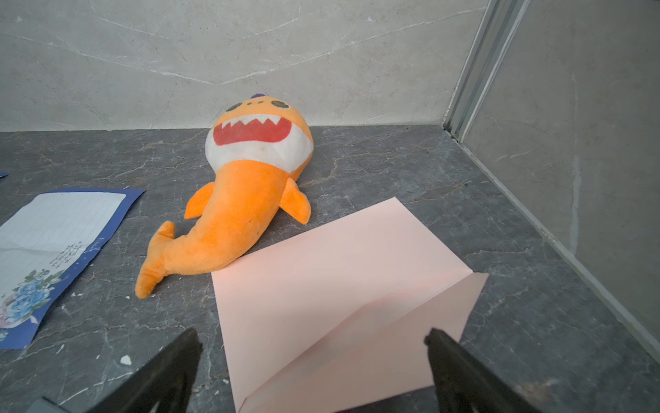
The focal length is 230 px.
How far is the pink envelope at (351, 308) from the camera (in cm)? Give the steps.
Real span: about 22.6 cm
Edges: (224, 344), (479, 273)
Apparent span = sqrt((479 - 224)^2 + (344 - 273)^2) = 265 px
Depth = focal length * real span / apparent span = 230 * 22.6 / 265 = 19.6 cm
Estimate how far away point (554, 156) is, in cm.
31.3
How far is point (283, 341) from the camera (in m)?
0.172
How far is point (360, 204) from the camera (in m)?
0.276
